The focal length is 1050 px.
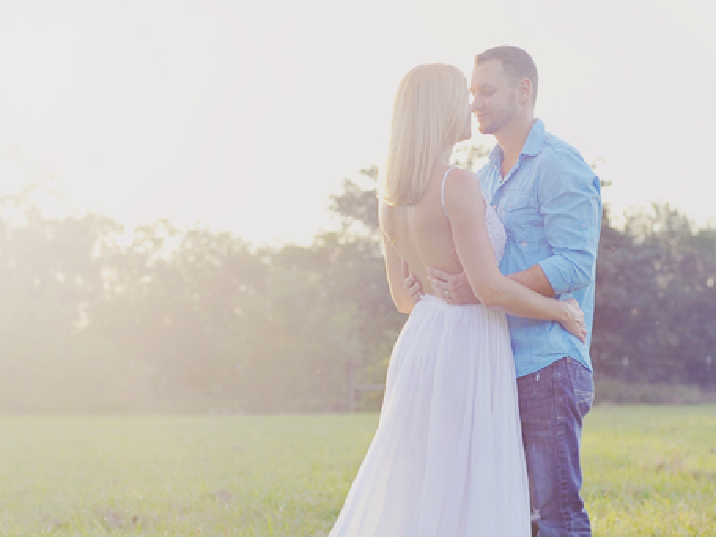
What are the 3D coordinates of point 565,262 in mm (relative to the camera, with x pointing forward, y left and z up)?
(3778, -756, 22)

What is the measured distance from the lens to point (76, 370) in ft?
102

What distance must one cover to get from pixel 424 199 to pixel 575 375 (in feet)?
2.86

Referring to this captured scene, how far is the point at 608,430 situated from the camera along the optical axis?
675 inches

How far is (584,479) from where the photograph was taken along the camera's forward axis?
9.58m

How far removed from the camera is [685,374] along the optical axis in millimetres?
37725

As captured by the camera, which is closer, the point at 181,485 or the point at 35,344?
the point at 181,485

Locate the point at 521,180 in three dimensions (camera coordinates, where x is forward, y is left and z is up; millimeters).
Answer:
(3977, -626, 337)

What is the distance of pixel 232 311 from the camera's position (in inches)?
1377

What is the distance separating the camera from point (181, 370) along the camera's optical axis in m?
34.7

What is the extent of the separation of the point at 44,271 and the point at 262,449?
25.4 m

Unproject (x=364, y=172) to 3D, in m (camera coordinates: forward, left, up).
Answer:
(36.30, -0.25, 3.30)

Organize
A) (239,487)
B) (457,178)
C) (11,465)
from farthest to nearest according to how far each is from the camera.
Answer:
(11,465) > (239,487) > (457,178)

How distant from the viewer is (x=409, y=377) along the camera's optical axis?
4029mm

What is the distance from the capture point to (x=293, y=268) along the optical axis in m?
34.4

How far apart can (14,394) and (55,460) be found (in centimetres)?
1874

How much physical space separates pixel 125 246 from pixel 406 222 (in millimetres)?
35387

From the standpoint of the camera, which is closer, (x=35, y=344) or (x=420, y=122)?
(x=420, y=122)

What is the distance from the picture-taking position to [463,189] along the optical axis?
374cm

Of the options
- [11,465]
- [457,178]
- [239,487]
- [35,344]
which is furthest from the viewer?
[35,344]

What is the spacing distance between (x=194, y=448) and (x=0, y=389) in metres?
17.4

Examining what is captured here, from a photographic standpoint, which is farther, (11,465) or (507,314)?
(11,465)

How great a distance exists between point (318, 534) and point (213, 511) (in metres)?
1.56
